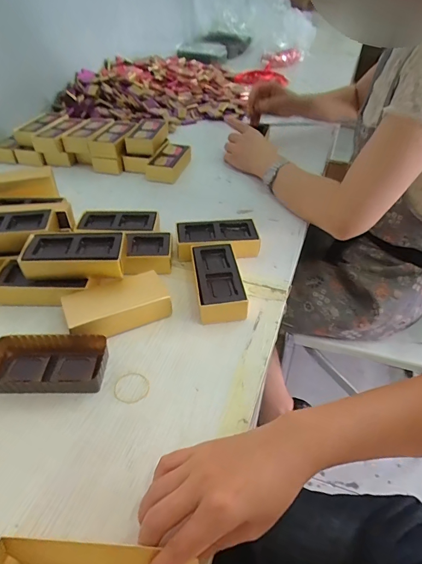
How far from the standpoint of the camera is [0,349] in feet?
1.237

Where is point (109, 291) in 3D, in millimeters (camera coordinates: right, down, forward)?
(-120, 11, 434)

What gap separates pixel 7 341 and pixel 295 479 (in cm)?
30.8

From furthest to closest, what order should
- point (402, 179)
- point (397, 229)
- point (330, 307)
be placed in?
point (330, 307) → point (397, 229) → point (402, 179)

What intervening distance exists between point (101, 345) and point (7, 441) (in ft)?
0.382

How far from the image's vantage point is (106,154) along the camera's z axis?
700 mm

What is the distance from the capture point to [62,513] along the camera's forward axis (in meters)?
0.287

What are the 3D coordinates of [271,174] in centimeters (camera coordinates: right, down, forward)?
(10.4, -18.4, 63.1)

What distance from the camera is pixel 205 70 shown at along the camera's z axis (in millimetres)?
1289

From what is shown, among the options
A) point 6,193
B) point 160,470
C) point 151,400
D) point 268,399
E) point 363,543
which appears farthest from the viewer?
point 268,399

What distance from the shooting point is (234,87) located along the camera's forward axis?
1.192 metres

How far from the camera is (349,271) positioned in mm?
737

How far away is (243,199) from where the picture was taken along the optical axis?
0.635 m

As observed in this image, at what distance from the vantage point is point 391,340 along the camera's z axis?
2.608 ft

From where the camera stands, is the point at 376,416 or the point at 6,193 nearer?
the point at 376,416

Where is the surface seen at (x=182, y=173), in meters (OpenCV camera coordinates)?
(-0.053, -0.205, 0.698)

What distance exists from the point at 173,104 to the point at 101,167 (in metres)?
0.398

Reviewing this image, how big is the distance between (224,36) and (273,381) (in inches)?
62.11

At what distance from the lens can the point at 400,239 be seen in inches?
26.92

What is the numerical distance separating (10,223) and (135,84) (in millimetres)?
723

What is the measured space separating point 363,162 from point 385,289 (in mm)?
279

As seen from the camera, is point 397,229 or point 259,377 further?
point 397,229

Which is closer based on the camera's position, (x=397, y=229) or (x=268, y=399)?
(x=397, y=229)
